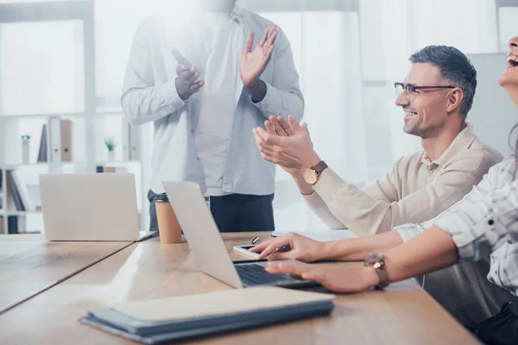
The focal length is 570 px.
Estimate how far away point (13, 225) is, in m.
4.531
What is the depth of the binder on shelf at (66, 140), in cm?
446.5
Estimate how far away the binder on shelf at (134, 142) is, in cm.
447.5
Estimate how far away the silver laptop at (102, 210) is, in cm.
169.5
